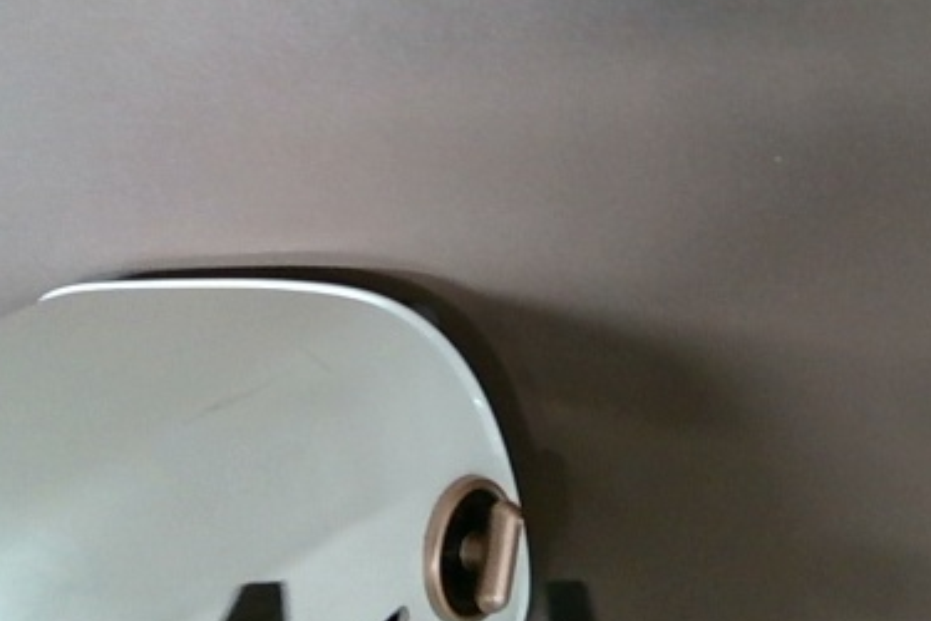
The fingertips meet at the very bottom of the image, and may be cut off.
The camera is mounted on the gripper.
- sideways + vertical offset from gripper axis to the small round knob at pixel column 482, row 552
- Right by 10 millimetres, down by 33 millimetres.
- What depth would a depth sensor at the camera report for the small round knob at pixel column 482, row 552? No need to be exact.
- Approx. 257 millimetres.
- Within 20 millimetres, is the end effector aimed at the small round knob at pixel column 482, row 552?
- No.
